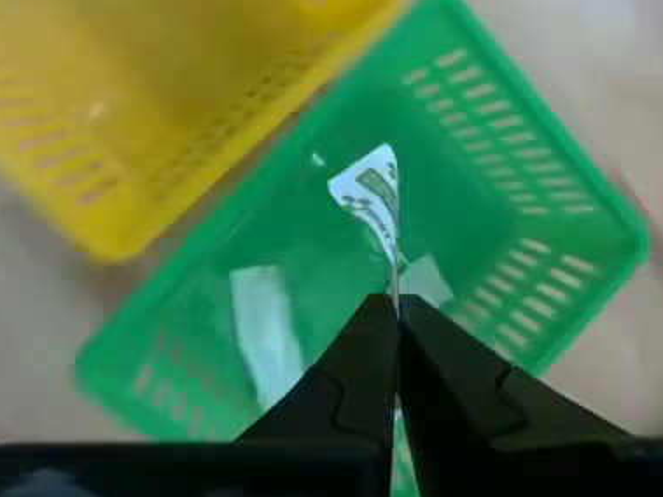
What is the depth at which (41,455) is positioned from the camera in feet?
0.12

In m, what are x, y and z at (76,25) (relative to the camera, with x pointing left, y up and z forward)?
(0.086, 0.075, 0.191)

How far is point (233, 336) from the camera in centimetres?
22.0

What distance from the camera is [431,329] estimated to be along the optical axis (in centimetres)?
8.8

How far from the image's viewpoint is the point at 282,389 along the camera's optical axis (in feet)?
0.74

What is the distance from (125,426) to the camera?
0.22m

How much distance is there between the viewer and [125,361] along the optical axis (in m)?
0.17

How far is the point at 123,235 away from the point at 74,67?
7.5 cm

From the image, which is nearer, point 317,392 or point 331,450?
point 331,450

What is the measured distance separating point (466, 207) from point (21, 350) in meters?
0.17

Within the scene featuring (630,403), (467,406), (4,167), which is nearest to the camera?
(467,406)

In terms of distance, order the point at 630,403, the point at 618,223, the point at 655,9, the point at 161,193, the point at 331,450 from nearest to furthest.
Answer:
the point at 331,450 < the point at 161,193 < the point at 618,223 < the point at 655,9 < the point at 630,403

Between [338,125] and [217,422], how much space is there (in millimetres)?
113

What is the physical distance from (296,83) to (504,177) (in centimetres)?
9.9

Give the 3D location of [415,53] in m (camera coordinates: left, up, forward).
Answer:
(-0.028, 0.066, 0.189)

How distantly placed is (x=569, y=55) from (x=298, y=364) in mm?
168

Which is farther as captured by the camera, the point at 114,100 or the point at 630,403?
the point at 630,403

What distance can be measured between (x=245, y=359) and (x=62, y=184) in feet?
0.32

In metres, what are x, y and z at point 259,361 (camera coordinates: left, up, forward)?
(0.027, -0.043, 0.221)

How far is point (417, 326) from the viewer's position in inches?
3.51

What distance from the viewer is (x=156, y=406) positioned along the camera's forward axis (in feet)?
0.56

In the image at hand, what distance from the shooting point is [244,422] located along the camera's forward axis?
20.5 cm

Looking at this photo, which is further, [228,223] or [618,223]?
[618,223]
